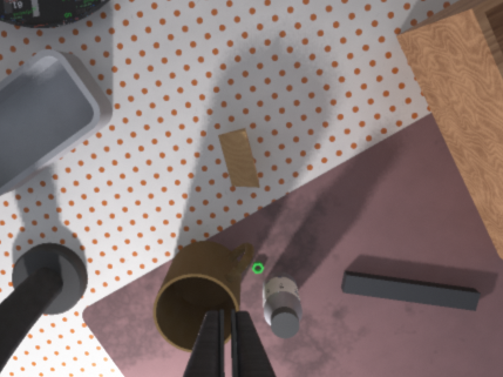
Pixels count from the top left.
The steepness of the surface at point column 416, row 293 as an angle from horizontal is 0°.
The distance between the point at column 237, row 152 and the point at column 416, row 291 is 10.7 inches.
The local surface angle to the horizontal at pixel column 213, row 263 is 90°.
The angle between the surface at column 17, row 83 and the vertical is 3°.
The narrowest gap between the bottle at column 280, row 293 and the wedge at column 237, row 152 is 4.7 inches.
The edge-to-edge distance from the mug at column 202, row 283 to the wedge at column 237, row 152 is 2.5 inches.
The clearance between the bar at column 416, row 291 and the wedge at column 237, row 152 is 6.1 inches.
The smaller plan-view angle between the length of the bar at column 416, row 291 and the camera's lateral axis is 8°.
